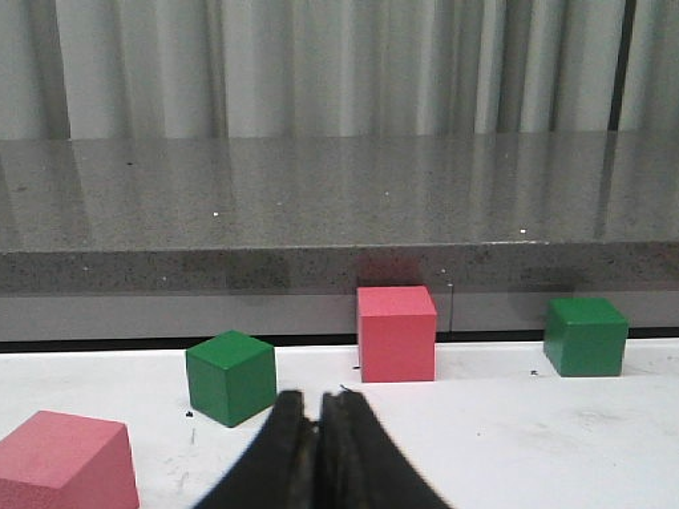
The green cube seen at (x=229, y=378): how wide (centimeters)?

around 6.5 cm

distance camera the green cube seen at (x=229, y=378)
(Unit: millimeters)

around 460 mm

